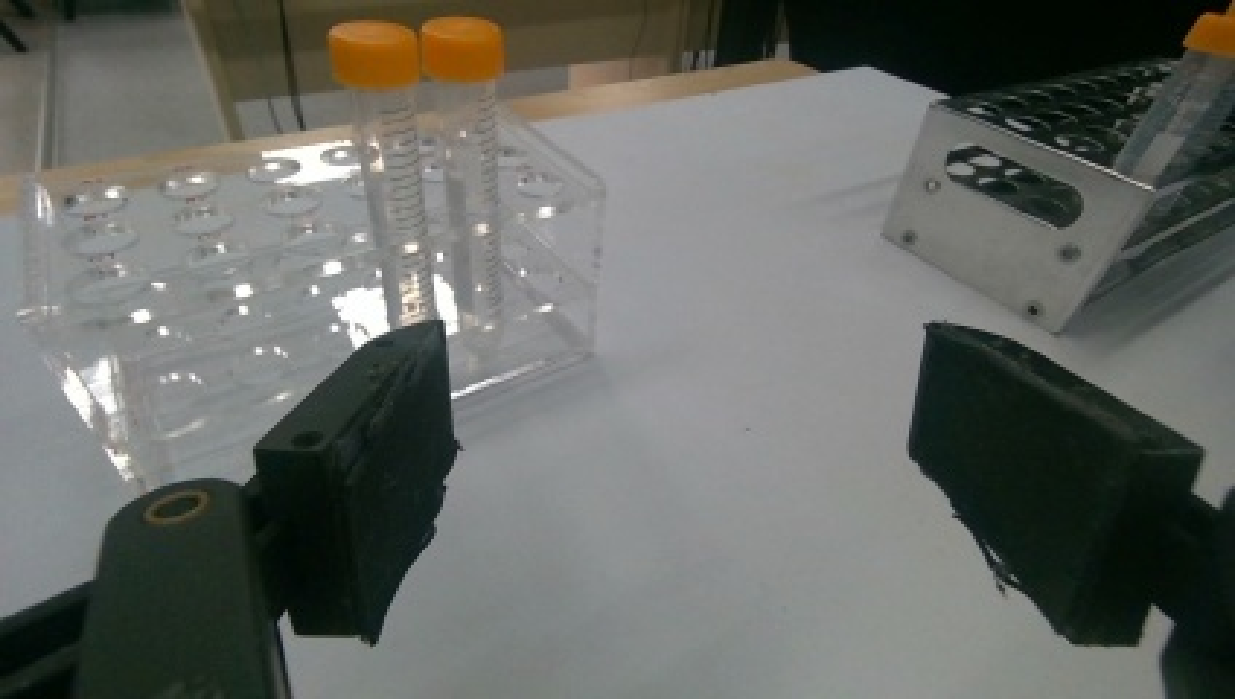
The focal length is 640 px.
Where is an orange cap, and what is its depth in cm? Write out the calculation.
Pixel: (464, 53)
Edge pixels: (423, 49), (502, 49)
Size in pixels = 502 - 423 = 79 px
True size ≈ 2.0 cm
Depth = focal length × true size / size in pixels = 640 × 2.0 / 79 = 16.2 cm
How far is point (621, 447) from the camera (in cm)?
21.9
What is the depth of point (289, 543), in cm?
6.6
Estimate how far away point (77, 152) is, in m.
1.80
